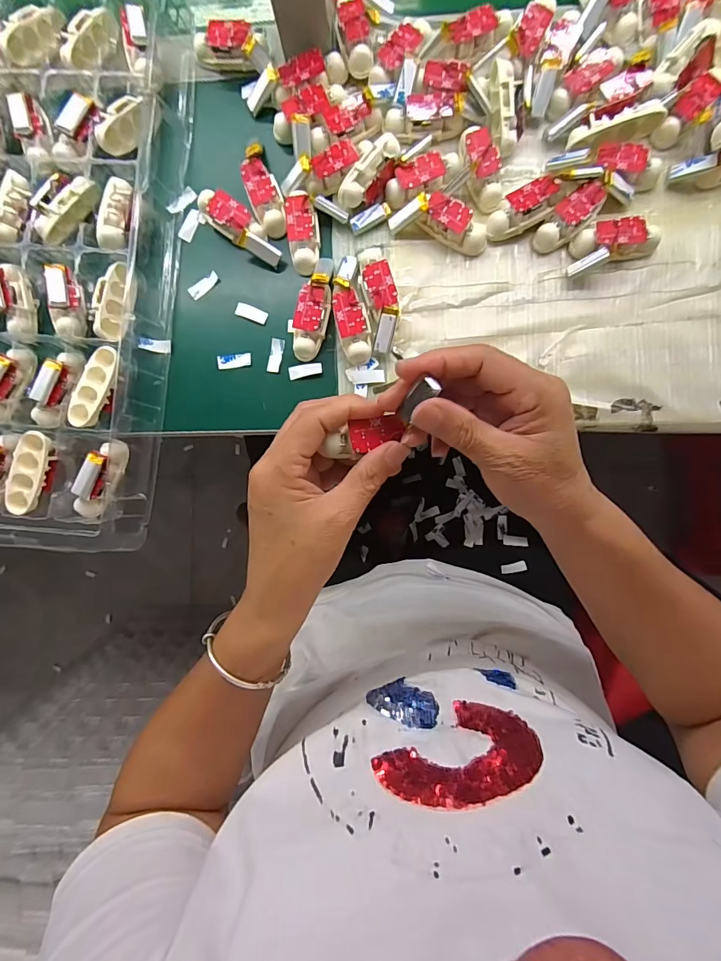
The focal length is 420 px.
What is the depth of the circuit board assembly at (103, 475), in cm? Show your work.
Opposite edges: (117, 440), (81, 517)
Physical size ≈ 6.7 cm
Size in pixels = sqrt((117 - 81)^2 + (517 - 440)^2) = 85 px
Distance from the camera = focal length * physical size / size in pixels = 420 * 6.7 / 85 = 33.1 cm
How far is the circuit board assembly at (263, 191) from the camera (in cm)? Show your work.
Opposite edges: (247, 146), (280, 239)
Physical size ≈ 7.8 cm
Size in pixels = sqrt((280 - 247)^2 + (239 - 146)^2) = 99 px
Distance from the camera = focal length * physical size / size in pixels = 420 * 7.8 / 99 = 33.1 cm
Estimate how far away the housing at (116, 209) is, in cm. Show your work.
Opposite edges: (119, 177), (109, 251)
Physical size ≈ 5.8 cm
Size in pixels = sqrt((119 - 109)^2 + (251 - 177)^2) = 75 px
Distance from the camera = focal length * physical size / size in pixels = 420 * 5.8 / 75 = 32.5 cm
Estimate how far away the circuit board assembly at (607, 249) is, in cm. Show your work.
Opposite edges: (566, 268), (660, 239)
Physical size ≈ 7.4 cm
Size in pixels = sqrt((660 - 566)^2 + (268 - 239)^2) = 98 px
Distance from the camera = focal length * physical size / size in pixels = 420 * 7.4 / 98 = 31.7 cm
